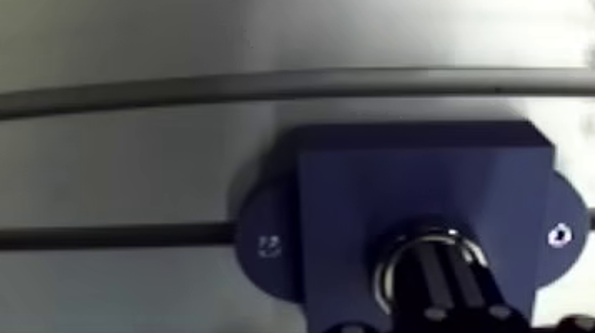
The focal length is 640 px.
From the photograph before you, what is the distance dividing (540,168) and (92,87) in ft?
0.470

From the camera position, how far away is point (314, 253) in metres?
0.189

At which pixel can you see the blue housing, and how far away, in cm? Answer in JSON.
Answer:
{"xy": [355, 197], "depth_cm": 18.3}

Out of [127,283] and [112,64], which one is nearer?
[112,64]

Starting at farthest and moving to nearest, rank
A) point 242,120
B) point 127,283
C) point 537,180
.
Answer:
point 127,283
point 242,120
point 537,180

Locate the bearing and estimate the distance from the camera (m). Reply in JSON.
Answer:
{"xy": [409, 245], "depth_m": 0.175}

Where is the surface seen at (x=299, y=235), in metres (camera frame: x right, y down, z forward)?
(0.001, 0.022, 0.202)

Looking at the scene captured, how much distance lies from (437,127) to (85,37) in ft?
0.370

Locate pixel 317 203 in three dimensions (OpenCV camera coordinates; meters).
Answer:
(0.006, 0.011, 0.184)

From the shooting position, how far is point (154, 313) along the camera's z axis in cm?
22.8

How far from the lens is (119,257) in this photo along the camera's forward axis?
219 mm

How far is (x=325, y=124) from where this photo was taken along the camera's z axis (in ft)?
0.650

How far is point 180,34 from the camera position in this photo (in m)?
0.190

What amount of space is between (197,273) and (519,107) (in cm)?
12.3

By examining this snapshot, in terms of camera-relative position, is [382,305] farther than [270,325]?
No

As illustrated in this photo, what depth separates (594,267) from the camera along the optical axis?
0.712 feet

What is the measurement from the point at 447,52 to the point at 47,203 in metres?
0.143

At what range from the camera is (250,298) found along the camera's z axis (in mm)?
224

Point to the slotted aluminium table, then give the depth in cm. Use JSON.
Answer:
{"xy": [122, 20], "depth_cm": 18.9}

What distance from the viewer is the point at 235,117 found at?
20.0 centimetres
